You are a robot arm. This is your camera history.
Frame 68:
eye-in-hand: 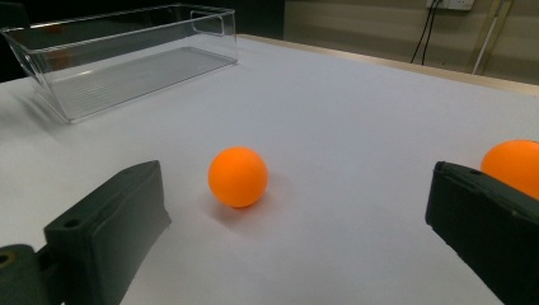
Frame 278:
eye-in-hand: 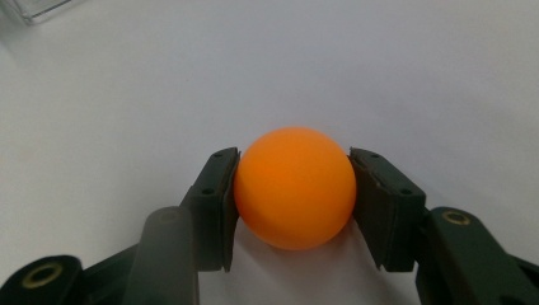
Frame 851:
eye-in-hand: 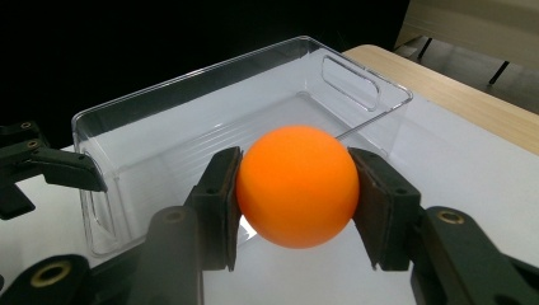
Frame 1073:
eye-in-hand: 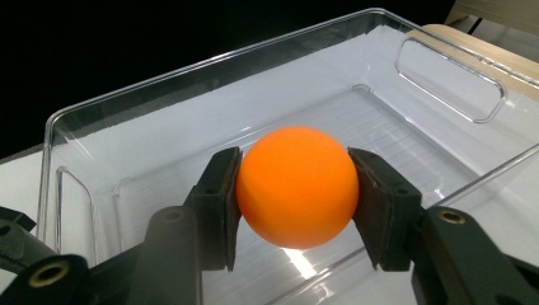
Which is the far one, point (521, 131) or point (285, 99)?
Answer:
Point (285, 99)
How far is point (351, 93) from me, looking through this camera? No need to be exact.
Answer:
275 millimetres
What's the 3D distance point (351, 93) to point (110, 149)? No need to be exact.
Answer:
218 millimetres
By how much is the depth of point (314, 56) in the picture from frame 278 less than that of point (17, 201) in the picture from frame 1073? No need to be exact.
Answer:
75 millimetres
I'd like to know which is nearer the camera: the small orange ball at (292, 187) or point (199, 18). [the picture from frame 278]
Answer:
The small orange ball at (292, 187)
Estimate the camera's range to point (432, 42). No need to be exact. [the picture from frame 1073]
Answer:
196 millimetres
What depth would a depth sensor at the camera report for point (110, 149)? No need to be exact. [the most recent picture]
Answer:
201 millimetres
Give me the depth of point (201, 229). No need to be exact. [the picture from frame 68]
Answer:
176 millimetres
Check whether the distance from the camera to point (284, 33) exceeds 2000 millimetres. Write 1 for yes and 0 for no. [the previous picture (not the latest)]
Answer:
0
